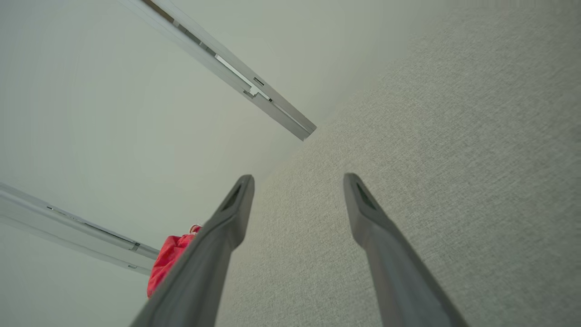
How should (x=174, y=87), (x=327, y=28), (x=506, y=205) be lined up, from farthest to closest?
(x=174, y=87) > (x=327, y=28) > (x=506, y=205)

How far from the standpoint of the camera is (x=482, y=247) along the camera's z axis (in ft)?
0.474

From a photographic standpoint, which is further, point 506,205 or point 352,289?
point 352,289

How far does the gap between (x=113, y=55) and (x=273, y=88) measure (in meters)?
0.473

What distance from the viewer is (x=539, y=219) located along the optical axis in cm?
12.9

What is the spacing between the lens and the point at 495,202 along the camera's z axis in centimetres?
15.1

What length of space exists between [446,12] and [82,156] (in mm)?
1150

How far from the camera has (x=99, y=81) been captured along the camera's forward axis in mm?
665

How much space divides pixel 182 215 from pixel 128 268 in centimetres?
37.7

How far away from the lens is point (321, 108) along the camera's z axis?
739 mm

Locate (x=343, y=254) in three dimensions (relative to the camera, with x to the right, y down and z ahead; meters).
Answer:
(0.053, 0.092, 0.224)

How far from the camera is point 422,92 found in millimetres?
264

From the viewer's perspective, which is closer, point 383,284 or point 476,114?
point 383,284

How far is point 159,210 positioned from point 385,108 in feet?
3.364

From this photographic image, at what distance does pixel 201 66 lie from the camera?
2.164ft

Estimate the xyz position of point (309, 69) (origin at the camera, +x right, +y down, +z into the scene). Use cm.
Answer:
(5.7, -27.8, 67.0)

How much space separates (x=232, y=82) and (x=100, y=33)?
374 millimetres

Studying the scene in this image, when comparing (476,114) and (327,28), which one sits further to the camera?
(327,28)

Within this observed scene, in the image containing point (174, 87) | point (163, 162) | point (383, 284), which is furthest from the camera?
point (163, 162)

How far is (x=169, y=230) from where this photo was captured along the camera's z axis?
3.493ft

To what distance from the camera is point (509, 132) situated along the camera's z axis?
166 mm

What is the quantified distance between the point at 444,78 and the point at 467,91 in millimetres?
40

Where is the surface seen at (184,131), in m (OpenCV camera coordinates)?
(-0.367, -0.105, 0.776)
